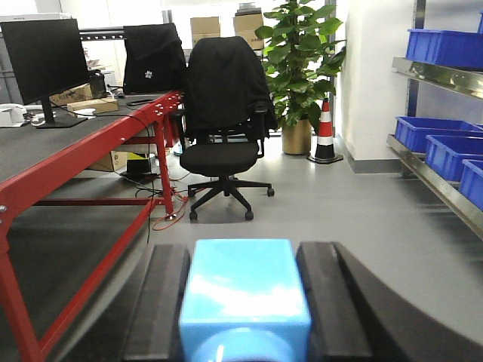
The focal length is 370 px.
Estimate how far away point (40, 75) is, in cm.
158.4
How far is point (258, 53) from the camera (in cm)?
312.2
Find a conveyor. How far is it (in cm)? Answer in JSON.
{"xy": [38, 147], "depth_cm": 141.7}
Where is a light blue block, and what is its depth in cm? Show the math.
Position in the image: (245, 289)
Edge pixels: (183, 300), (306, 300)
Size in pixels = 306 - 183 = 123 px
True size ≈ 2.8 cm
Depth = focal length * true size / size in pixels = 370 * 2.8 / 123 = 8.4 cm
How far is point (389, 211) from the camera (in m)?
2.271
